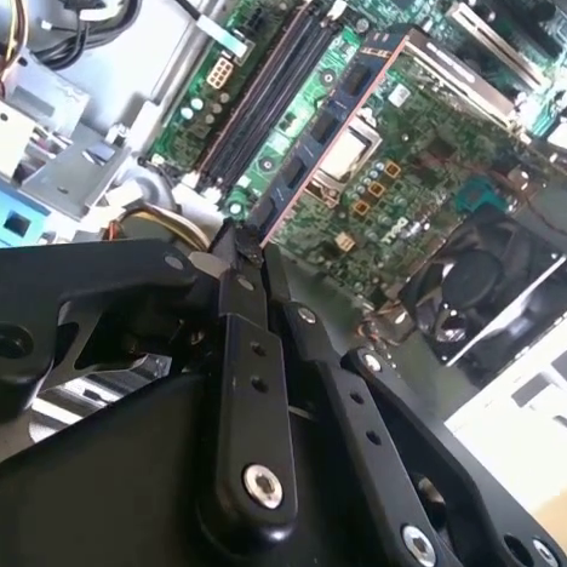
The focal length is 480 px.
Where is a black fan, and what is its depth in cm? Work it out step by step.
Pixel: (498, 285)
Edges: (434, 351), (543, 241)
Size in the image = sqrt((543 - 434)**2 + (351 - 241)**2) = 155 px
Actual size ~ 9.0 cm
Depth = focal length * actual size / size in the image = 480 * 9.0 / 155 = 27.9 cm
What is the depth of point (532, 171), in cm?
34.6
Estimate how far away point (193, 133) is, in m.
0.360
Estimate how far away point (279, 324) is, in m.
0.121
